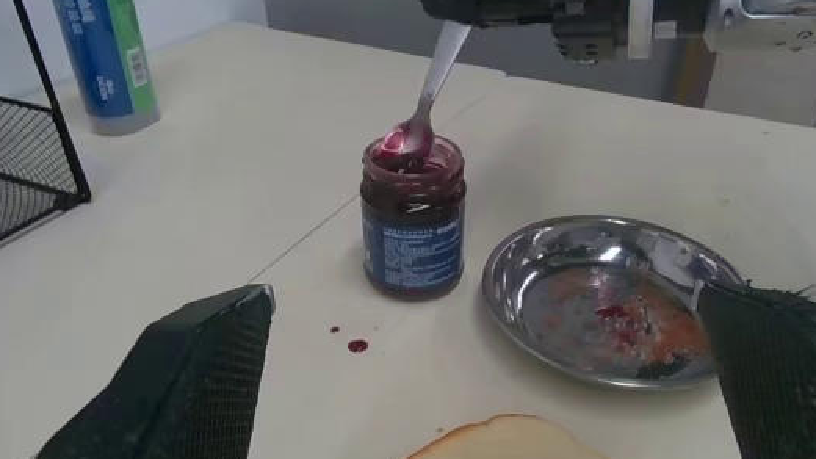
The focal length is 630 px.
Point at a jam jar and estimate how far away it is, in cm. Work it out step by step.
Position in the image: (412, 206)
Opposite edges: (362, 221), (462, 216)
Apparent size = √((462 - 362)² + (221 - 216)²) = 100 px
Physical size ≈ 5.3 cm
Depth = focal length × physical size / apparent size = 630 × 5.3 / 100 = 33.4 cm
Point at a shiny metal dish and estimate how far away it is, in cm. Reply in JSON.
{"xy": [594, 292], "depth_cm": 35.0}
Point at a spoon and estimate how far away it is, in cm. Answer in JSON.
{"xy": [409, 141], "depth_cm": 32.7}
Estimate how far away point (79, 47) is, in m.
0.493
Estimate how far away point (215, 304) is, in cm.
8.3
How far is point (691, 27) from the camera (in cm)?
28.0
